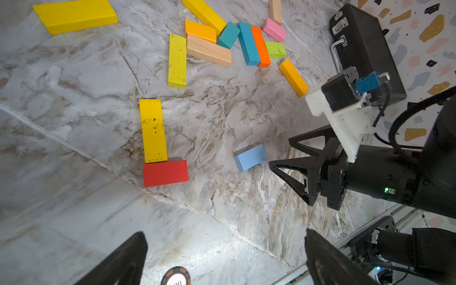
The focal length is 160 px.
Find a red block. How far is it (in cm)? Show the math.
Position in the image: (162, 173)
Endpoints: (164, 162), (166, 183)
Span in the image = sqrt((166 - 164)^2 + (183 - 162)^2) = 21 px
Actual span: about 2.9 cm
Depth = focal length * actual span / span in the image = 160 * 2.9 / 21 = 22.1 cm
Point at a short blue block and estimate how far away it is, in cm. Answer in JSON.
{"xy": [254, 156], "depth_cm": 29.5}
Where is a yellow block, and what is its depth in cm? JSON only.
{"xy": [70, 16], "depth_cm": 22.3}
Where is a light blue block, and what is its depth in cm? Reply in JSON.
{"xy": [227, 39], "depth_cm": 33.1}
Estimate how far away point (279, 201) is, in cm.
31.4
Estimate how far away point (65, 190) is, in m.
0.192
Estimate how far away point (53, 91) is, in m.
0.208
